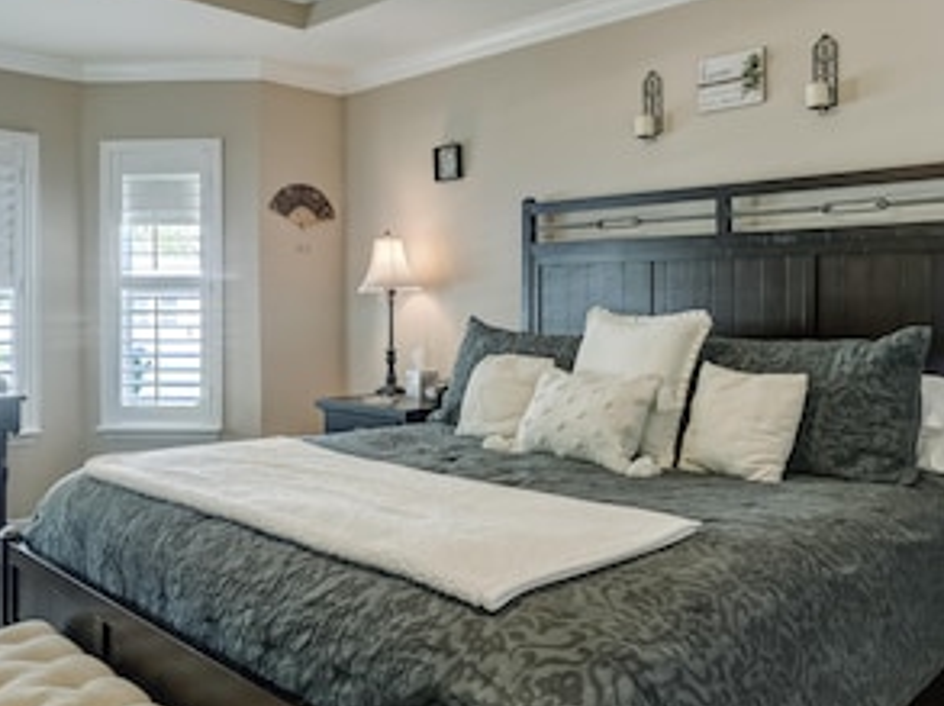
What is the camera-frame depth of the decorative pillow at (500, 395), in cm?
320.7
